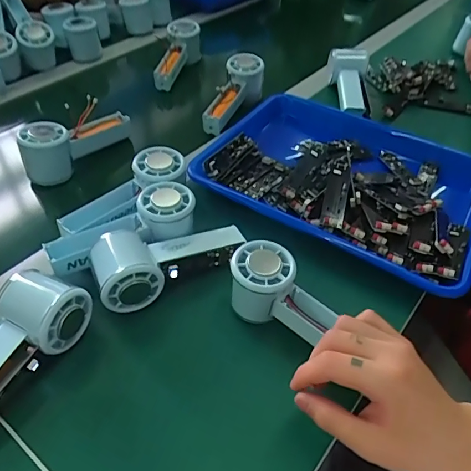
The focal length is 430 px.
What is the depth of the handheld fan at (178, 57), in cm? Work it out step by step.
Opposite edges: (189, 18), (168, 91)
Actual span ~ 13.6 cm
Apparent span = sqrt((189 - 168)**2 + (91 - 18)**2) = 76 px
Depth = focal length * actual span / apparent span = 430 * 13.6 / 76 = 76.9 cm
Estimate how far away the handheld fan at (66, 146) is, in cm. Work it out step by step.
Opposite edges: (23, 165), (128, 115)
Actual span ~ 15.1 cm
Apparent span = sqrt((128 - 23)**2 + (165 - 115)**2) = 116 px
Depth = focal length * actual span / apparent span = 430 * 15.1 / 116 = 56.0 cm
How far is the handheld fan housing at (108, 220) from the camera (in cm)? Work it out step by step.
Opposite edges: (52, 268), (191, 192)
Actual span ~ 15.8 cm
Apparent span = sqrt((191 - 52)**2 + (268 - 192)**2) = 158 px
Depth = focal length * actual span / apparent span = 430 * 15.8 / 158 = 43.0 cm
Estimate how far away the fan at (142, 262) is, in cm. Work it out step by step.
Opposite edges: (107, 309), (234, 225)
Actual span ~ 14.8 cm
Apparent span = sqrt((234 - 107)**2 + (309 - 225)**2) = 152 px
Depth = focal length * actual span / apparent span = 430 * 14.8 / 152 = 41.9 cm
